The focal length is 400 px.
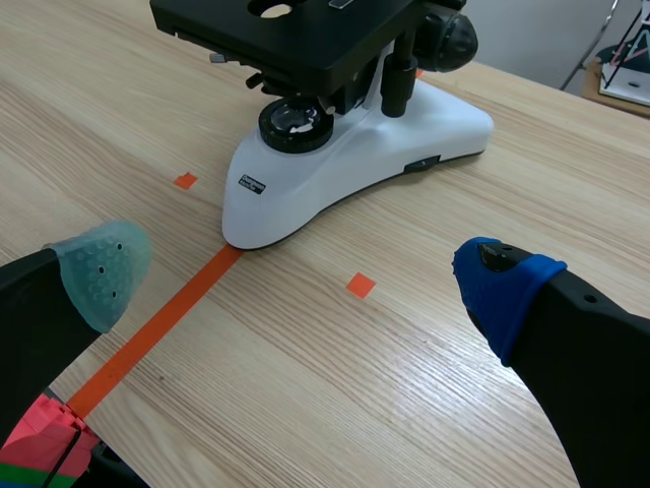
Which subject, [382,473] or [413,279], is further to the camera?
[413,279]

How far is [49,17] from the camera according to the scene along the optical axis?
60.3cm

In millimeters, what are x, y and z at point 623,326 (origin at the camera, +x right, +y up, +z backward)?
(49, -14, -66)

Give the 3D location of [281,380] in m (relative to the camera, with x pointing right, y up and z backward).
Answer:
(-0.037, -0.104, -0.298)

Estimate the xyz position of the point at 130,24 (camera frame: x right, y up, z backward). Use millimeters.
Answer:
(-305, 329, -594)

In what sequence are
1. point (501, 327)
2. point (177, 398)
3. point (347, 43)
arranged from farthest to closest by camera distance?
point (177, 398), point (347, 43), point (501, 327)

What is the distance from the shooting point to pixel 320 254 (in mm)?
363

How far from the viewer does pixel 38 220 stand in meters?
0.381

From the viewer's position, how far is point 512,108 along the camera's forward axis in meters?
0.492

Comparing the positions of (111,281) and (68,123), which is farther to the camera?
(68,123)

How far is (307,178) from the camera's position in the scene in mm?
331

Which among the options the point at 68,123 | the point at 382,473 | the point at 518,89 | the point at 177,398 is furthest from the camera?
the point at 518,89

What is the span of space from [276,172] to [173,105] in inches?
9.45

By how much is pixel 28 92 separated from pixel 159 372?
431mm

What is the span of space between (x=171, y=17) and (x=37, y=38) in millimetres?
488

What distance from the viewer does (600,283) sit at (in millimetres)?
351

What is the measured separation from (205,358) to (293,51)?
0.745ft

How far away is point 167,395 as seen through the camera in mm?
290

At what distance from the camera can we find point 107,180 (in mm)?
411

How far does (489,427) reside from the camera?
281 millimetres

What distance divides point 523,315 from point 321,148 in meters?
0.269

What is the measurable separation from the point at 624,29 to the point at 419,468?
1.410m

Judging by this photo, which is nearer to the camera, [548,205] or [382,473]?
[382,473]
